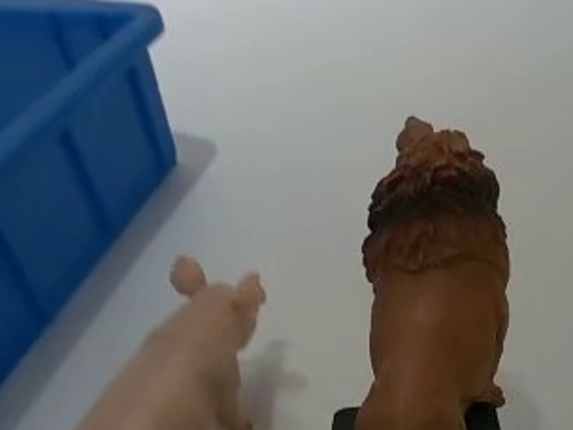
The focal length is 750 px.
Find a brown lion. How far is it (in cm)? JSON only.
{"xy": [438, 264], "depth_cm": 16.4}
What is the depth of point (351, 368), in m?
0.253
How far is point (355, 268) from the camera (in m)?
0.290
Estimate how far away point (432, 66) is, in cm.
40.0
